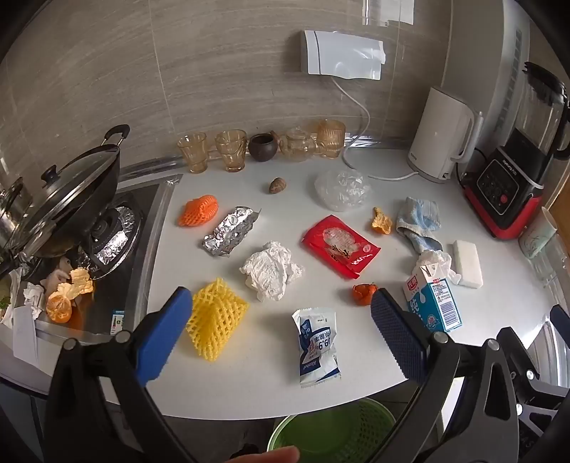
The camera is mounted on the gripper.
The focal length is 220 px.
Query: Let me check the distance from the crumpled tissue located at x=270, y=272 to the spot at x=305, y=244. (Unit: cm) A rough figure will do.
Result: 9 cm
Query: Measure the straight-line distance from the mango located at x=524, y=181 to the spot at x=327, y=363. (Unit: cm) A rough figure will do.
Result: not found
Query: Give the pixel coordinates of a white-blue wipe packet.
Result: x=316, y=345
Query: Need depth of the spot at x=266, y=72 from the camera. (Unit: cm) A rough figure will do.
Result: 41 cm
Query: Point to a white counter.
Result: x=374, y=352
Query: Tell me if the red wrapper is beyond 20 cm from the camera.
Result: yes
